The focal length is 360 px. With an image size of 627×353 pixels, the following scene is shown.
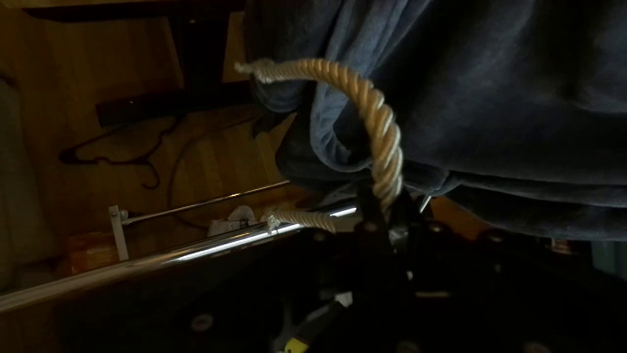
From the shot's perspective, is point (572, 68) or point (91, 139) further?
point (91, 139)

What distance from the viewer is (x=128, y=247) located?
3.841ft

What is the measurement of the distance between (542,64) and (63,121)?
1.382 m

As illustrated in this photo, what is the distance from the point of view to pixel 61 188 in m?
1.154

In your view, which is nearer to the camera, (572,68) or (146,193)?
(572,68)

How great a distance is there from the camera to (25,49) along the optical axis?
118.8cm

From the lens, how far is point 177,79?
1.331m

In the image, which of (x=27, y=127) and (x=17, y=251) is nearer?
(x=17, y=251)

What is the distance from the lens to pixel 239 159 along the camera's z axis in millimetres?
1360

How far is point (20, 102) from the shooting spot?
1.156m

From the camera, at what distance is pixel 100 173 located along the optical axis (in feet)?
3.947

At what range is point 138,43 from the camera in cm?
130.8

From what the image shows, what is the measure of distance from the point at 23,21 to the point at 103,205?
0.674 m

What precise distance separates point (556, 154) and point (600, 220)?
0.100 m

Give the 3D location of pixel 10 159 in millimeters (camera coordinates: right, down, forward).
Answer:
(-775, -46, 912)

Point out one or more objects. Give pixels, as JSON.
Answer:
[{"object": "pale twisted rope", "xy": [384, 133]}]

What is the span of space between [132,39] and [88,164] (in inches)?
18.85

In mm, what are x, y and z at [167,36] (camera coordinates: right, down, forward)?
(-555, -527, 1345)
